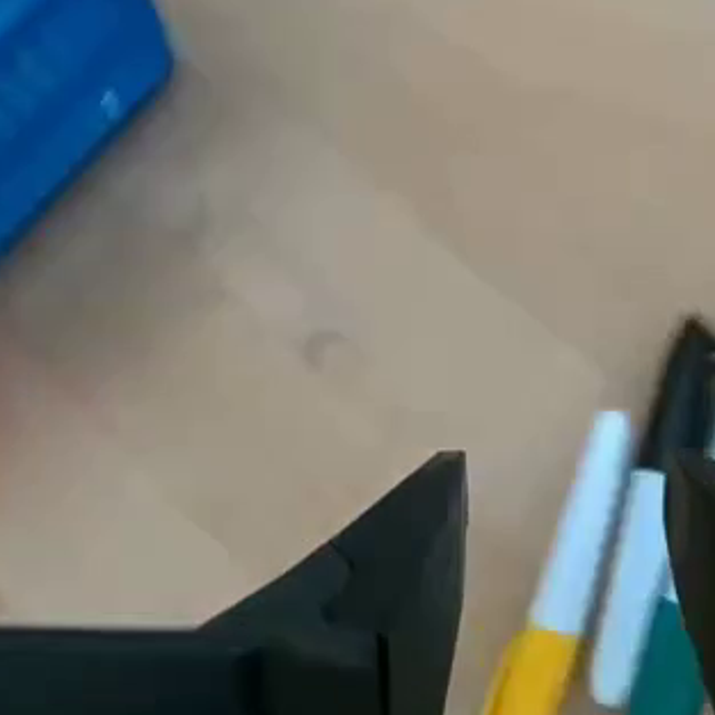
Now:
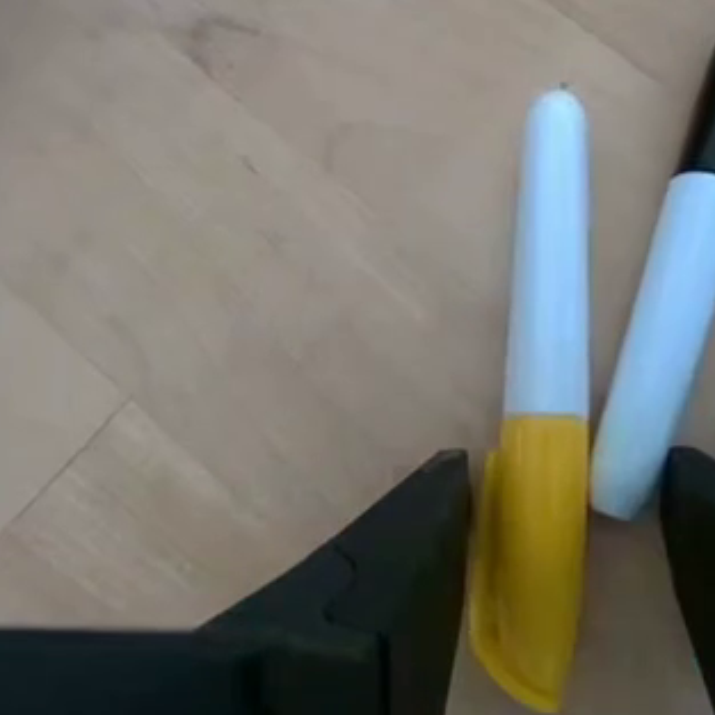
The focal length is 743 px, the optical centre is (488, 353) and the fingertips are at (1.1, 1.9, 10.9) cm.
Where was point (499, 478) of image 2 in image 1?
[509, 668]
